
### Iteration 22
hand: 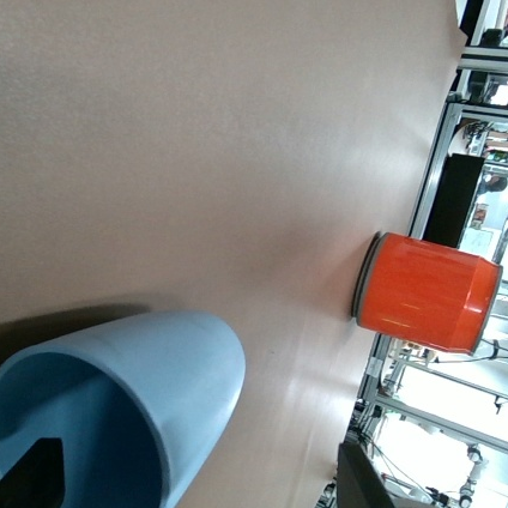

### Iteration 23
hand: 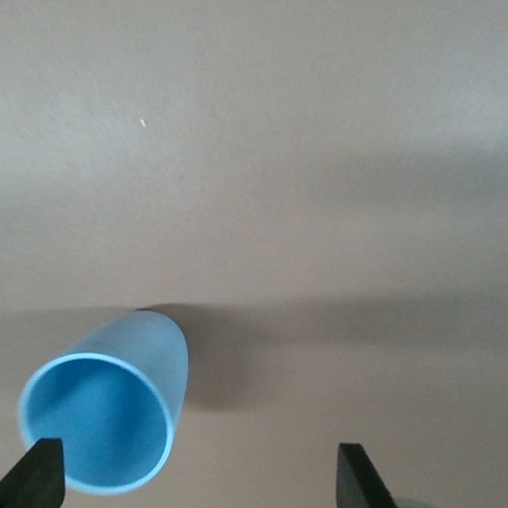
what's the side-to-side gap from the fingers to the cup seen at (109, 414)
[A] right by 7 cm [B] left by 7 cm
[B] left by 7 cm
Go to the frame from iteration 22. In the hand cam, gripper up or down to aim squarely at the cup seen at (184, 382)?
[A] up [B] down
[A] up
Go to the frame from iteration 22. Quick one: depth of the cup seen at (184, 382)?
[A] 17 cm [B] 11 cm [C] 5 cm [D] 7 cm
[A] 17 cm
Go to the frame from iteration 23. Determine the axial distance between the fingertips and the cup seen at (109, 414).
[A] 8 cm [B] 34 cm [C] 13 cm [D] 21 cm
[C] 13 cm
